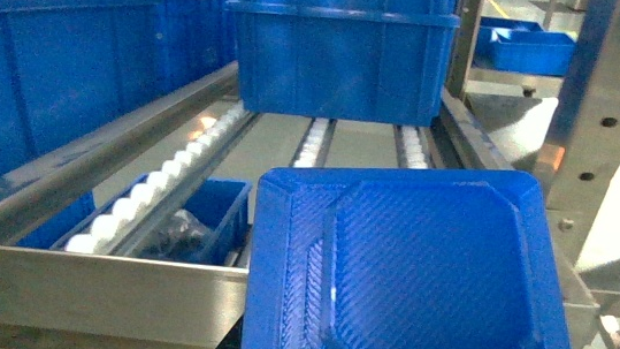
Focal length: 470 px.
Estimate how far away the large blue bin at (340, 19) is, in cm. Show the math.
True size ~ 32.3 cm
Edges: (238, 14), (456, 25)
Size in pixels = sqrt((456 - 238)**2 + (25 - 14)**2) = 218 px
Depth = focal length * true size / size in pixels = 470 * 32.3 / 218 = 69.6 cm
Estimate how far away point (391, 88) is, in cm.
72.4
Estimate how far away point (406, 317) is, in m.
0.061
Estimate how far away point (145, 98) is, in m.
0.721
